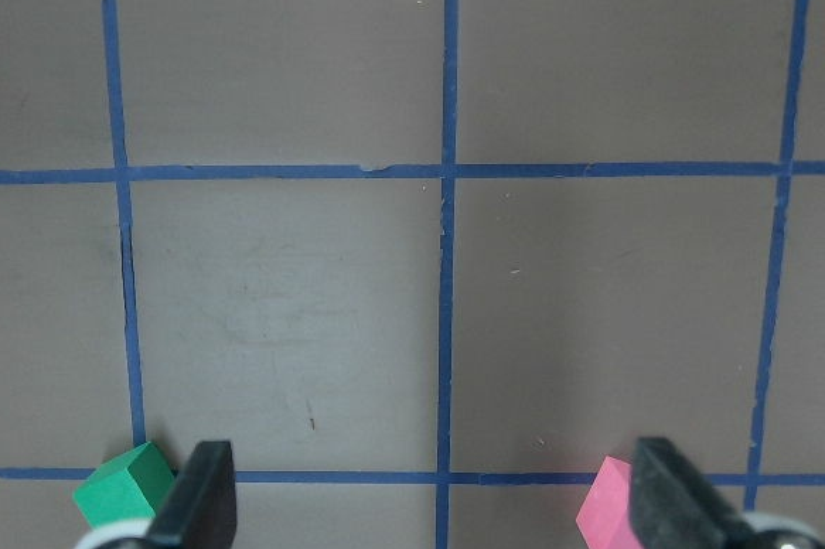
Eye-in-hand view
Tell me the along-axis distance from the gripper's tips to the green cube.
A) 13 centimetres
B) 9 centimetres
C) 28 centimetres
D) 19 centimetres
C
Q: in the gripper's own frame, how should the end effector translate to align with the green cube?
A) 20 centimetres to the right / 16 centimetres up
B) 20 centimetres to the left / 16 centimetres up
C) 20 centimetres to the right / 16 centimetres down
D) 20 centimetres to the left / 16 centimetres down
D
